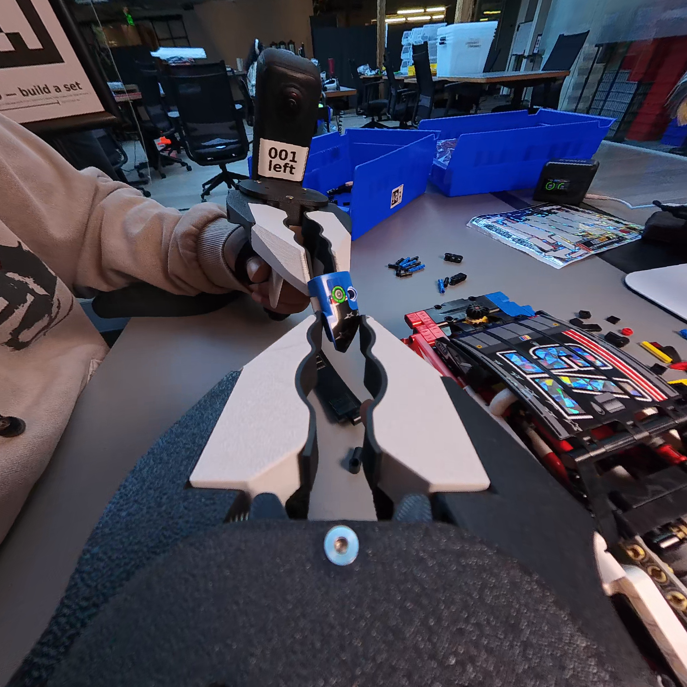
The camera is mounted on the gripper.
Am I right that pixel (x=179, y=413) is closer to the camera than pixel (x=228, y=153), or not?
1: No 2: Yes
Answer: 2
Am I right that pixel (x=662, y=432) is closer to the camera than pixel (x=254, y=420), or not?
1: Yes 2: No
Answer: 2
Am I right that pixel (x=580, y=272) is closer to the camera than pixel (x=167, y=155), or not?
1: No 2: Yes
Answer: 2
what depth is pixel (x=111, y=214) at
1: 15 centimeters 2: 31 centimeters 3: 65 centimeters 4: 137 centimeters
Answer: 2
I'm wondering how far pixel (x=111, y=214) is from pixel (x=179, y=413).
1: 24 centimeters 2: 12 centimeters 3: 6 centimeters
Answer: 1
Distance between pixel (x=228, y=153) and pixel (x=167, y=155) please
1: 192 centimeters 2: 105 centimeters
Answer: 1
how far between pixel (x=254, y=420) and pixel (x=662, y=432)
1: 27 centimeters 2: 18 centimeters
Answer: 2
